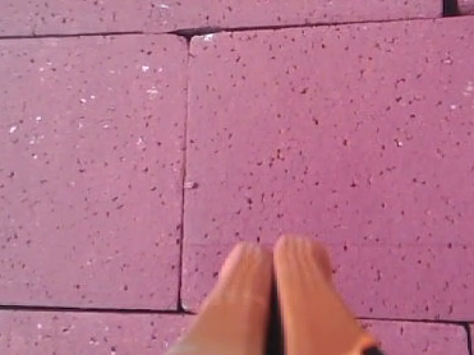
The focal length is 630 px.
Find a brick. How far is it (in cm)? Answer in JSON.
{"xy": [27, 166], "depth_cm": 28.4}
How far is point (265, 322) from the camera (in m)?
0.090
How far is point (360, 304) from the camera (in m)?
0.243
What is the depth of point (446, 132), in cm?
25.1
